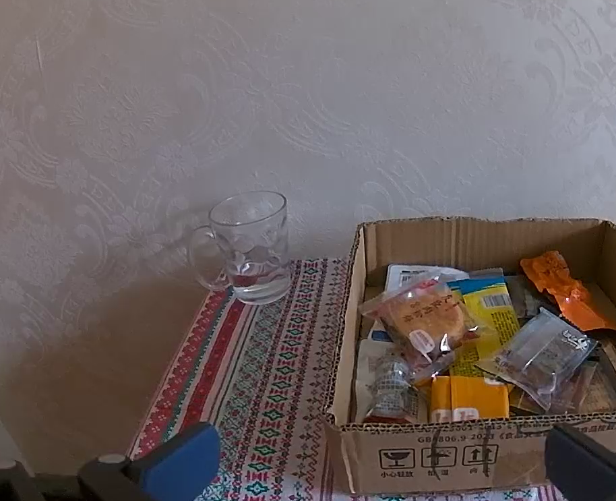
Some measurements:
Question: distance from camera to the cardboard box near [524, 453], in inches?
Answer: 9.9 inches

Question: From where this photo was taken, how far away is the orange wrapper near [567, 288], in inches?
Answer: 14.7 inches

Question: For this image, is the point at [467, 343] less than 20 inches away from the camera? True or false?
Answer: True

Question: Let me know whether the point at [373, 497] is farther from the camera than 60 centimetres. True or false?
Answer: False

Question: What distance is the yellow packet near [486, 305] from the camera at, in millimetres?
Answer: 395 millimetres

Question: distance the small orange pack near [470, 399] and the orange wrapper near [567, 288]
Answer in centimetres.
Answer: 15.2 centimetres

